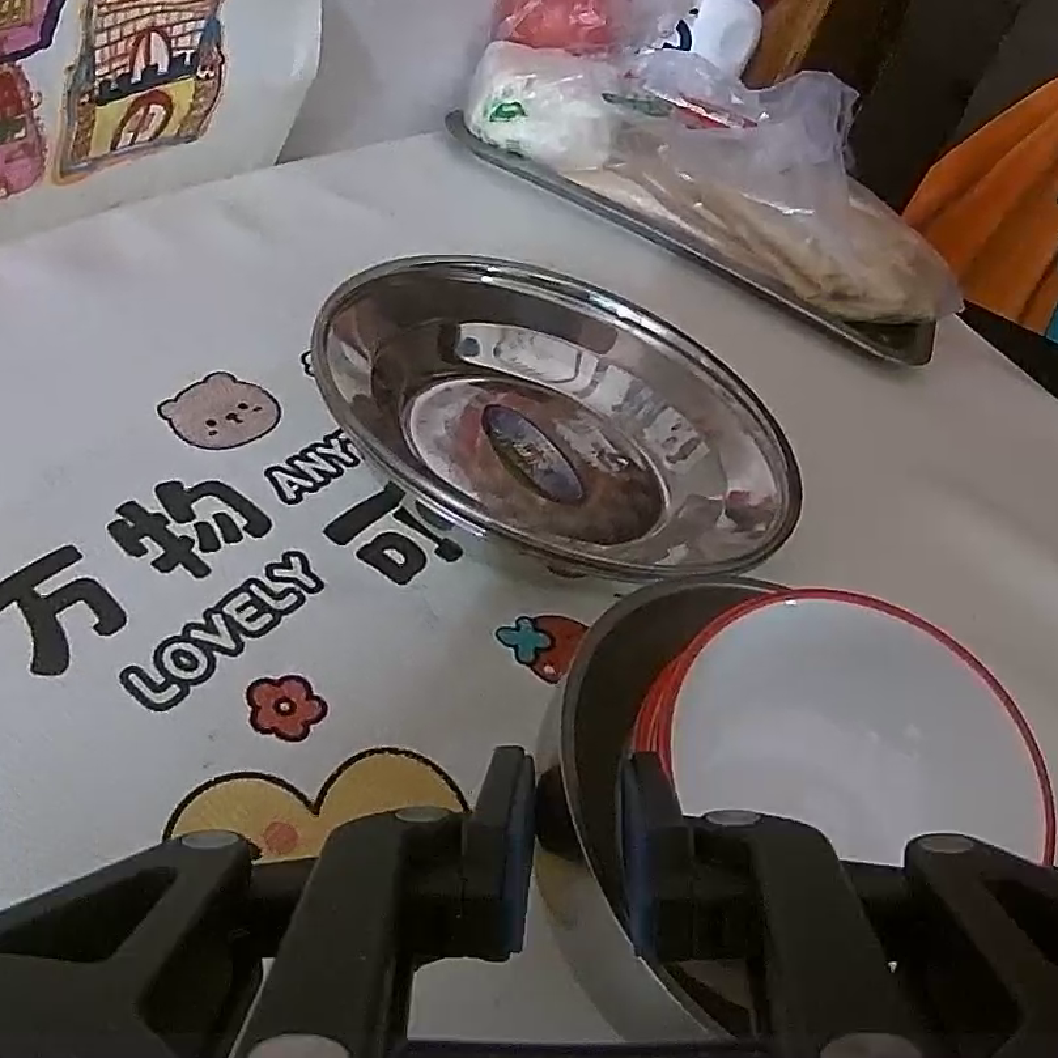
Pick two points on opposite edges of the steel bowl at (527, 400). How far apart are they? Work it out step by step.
Physical size ≈ 16.3 cm
Opposite edges: (319, 314), (794, 524)
Size in the image = √((794 − 319)² + (524 − 314)²) = 519 px
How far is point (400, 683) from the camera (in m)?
0.243
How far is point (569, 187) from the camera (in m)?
0.516
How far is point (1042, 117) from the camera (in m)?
0.849
